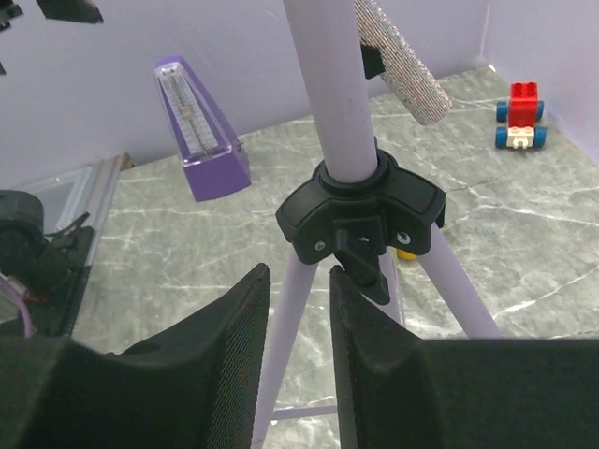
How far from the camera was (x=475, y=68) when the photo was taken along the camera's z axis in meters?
0.716

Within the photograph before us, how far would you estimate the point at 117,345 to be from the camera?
497 millimetres

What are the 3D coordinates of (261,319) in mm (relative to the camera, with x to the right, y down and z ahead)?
(-12, 29, 126)

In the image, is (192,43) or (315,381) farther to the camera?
(192,43)

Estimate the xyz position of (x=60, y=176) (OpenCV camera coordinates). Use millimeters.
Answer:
(-469, -95, 807)

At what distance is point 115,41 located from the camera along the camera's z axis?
657mm

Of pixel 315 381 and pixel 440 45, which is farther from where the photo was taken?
pixel 440 45

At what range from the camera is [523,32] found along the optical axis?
0.608 m

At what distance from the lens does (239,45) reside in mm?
685

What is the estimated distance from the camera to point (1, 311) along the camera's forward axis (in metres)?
0.582

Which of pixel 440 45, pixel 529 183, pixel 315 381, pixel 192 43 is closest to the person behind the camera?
pixel 315 381

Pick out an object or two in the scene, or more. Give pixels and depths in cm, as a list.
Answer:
- purple metronome (200, 131): 58.7 cm
- black hub (361, 220): 14.2 cm

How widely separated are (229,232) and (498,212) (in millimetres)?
357

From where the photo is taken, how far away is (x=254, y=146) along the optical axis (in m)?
0.720

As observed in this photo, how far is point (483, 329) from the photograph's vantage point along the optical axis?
0.172m

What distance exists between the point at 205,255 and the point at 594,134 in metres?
0.534

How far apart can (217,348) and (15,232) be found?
532 millimetres

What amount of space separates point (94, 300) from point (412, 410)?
602mm
